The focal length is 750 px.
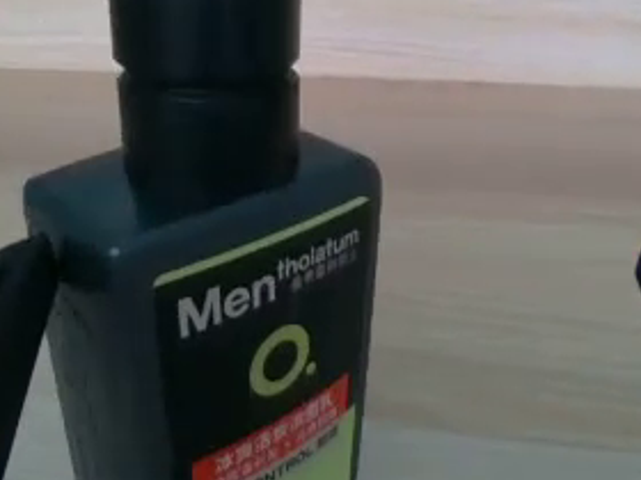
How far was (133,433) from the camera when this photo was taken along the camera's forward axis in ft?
0.466

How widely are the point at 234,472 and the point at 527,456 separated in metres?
0.112

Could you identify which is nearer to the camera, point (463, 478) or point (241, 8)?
point (241, 8)

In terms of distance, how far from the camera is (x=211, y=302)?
0.460 ft

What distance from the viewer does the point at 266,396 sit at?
160mm

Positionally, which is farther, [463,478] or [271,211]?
[463,478]

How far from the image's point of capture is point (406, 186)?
386 mm

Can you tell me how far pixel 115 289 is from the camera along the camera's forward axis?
127mm

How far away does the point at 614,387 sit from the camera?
0.856 ft

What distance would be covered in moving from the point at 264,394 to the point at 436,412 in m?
0.108

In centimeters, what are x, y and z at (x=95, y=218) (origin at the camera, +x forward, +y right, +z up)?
(13.2, -4.1, 0.4)

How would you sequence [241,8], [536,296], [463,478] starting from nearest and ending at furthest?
[241,8] → [463,478] → [536,296]

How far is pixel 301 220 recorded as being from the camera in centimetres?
14.9

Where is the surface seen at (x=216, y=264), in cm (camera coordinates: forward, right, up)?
(13.9, -2.0, -0.5)

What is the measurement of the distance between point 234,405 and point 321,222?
43 mm

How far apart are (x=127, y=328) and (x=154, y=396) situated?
1.7 centimetres

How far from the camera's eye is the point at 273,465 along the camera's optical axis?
171mm

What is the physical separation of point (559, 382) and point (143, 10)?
7.86 inches

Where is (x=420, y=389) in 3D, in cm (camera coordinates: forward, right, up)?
(26.0, 3.5, -5.3)

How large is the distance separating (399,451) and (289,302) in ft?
0.337

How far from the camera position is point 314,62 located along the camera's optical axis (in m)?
0.507

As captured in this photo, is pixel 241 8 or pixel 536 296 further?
pixel 536 296

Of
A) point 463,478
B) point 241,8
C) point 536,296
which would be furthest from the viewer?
point 536,296
